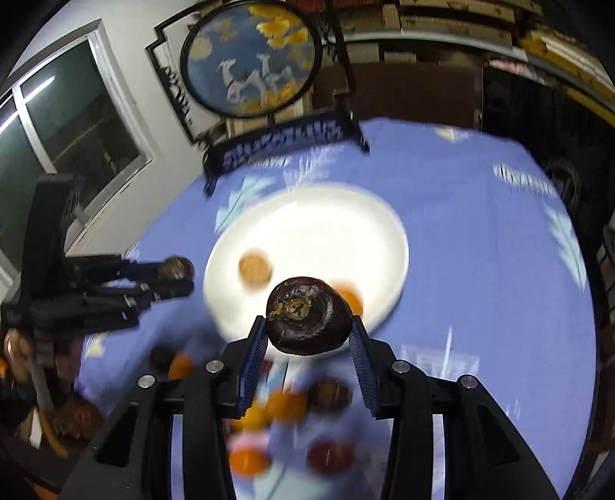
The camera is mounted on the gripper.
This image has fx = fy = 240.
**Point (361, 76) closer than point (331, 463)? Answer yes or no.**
no

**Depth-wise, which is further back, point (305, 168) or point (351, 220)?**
point (305, 168)

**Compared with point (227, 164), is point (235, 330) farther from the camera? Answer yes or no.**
no

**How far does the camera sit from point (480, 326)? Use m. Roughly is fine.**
0.20 m

